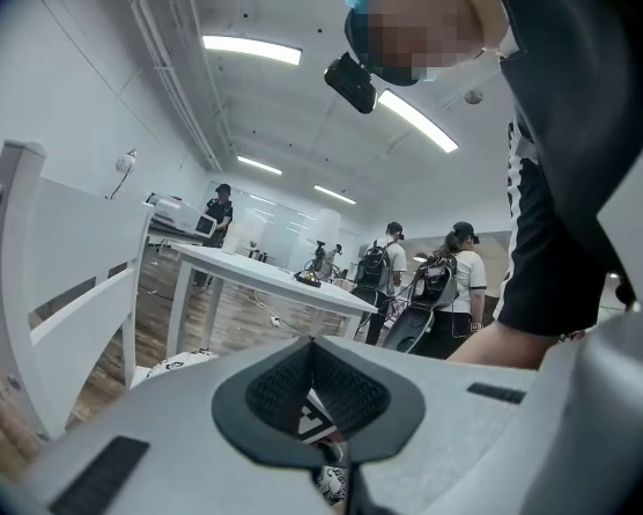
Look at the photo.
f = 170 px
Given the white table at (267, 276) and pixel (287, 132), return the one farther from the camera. pixel (287, 132)
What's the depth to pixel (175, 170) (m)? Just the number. 3.04
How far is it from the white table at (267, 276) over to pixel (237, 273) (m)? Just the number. 0.12
